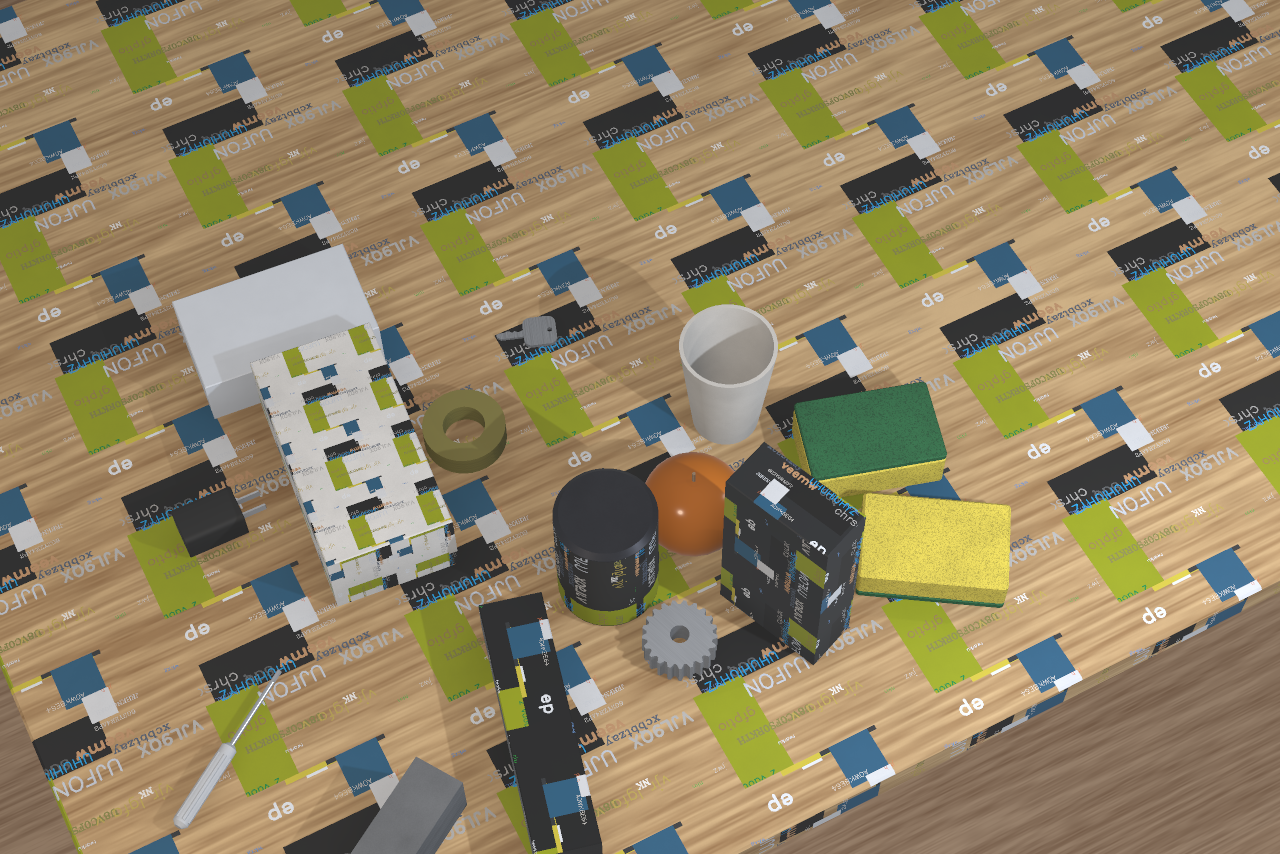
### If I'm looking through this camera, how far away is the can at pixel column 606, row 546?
1.60 metres

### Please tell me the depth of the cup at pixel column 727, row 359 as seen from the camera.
1.76 metres

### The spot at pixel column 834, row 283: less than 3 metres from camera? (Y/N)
Y

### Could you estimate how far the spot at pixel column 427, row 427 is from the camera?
1.76 metres

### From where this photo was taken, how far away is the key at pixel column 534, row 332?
1.82 metres

